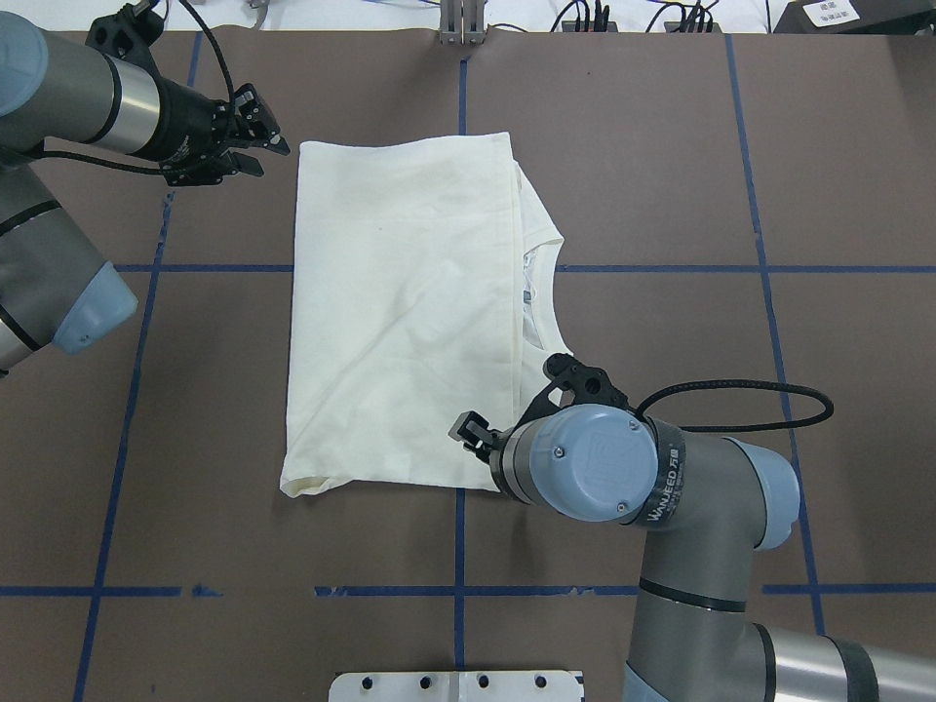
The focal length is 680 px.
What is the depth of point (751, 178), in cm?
95.4
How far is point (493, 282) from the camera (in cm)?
88.6
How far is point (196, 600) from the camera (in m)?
0.752
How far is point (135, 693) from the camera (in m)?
0.715
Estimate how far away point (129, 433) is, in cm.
82.0
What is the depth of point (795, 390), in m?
0.833
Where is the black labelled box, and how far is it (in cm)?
(803, 17), 111.8 cm
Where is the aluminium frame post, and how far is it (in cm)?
(460, 21), 99.1 cm
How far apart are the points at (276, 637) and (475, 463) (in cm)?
28.6
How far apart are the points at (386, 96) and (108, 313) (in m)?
0.580
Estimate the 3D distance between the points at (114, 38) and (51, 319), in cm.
25.9
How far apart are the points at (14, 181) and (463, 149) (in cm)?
55.5
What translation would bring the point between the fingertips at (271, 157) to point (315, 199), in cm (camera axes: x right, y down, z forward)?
1.3, 1.3, 15.2
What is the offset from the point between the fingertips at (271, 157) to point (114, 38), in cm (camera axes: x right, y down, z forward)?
-9.2, -6.1, -15.7
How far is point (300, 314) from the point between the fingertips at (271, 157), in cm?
19.5
